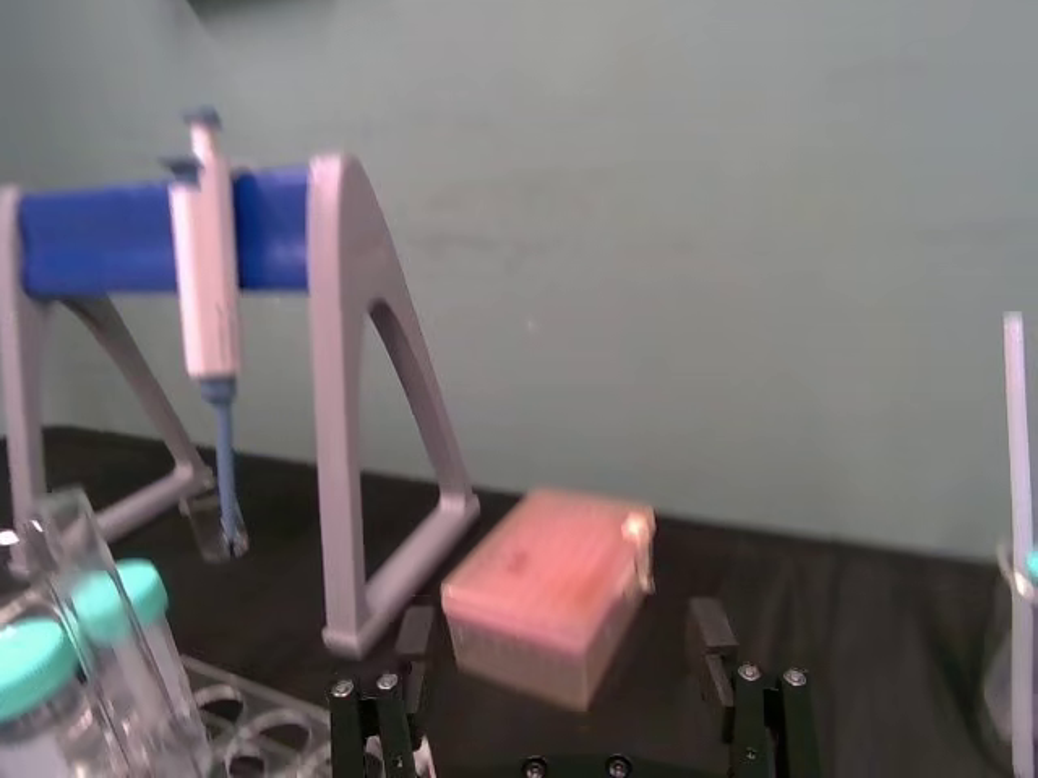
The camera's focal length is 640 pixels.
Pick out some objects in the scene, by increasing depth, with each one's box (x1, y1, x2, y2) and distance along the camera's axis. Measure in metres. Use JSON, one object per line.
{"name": "clear test tube", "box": [0, 618, 127, 778], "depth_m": 0.218}
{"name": "clear test tube", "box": [71, 559, 209, 775], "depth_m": 0.243}
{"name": "pink pipette tip box", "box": [441, 489, 655, 710], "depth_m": 0.325}
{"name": "pipette stand", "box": [0, 154, 478, 656], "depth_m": 0.336}

